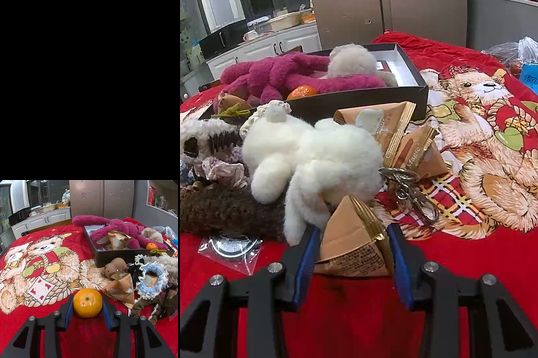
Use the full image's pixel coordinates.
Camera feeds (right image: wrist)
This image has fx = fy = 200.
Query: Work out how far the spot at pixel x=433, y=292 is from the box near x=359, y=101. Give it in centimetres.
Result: around 17.7 cm
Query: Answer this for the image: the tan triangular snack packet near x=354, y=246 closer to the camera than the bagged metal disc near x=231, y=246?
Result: yes
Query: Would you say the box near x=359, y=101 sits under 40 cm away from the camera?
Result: yes
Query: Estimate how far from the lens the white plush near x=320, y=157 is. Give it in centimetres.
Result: around 10.2 cm
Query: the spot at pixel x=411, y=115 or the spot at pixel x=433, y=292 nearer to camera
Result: the spot at pixel x=433, y=292
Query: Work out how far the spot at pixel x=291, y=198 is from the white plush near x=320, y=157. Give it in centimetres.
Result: around 2.6 cm
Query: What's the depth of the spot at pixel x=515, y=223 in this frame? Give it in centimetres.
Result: around 11.4 cm
